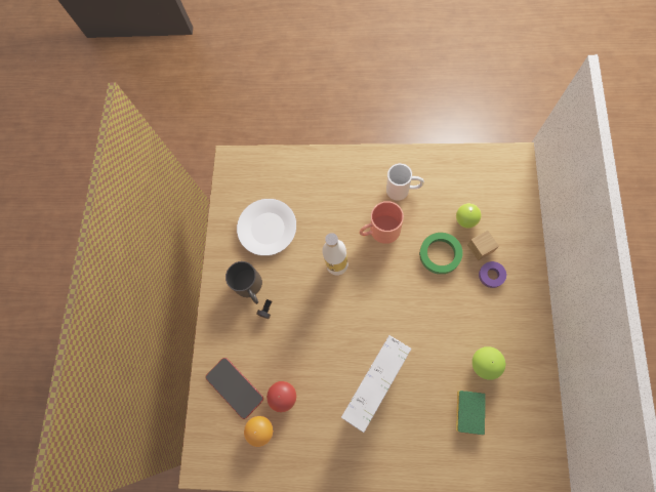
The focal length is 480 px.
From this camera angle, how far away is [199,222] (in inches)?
72.05

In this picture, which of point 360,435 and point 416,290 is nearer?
point 360,435

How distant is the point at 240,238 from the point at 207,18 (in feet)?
5.321

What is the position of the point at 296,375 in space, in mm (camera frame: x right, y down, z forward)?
(-82, 340, 1269)

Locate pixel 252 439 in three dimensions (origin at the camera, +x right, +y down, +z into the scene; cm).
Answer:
(-18.2, 46.7, 117.1)

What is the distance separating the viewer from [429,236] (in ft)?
4.361

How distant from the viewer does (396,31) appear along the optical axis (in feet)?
7.750

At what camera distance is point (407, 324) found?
1.287 metres

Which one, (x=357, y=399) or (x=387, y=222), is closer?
(x=357, y=399)

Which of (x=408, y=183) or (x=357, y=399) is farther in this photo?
(x=408, y=183)

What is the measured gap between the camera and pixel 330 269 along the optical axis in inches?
50.83

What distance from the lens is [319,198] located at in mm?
1413

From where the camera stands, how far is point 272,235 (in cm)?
138.6

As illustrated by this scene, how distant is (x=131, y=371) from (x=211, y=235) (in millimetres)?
429

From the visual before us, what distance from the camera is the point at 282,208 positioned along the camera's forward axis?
139.6 centimetres

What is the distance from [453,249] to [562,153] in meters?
0.361

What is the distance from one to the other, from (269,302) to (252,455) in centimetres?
38.6
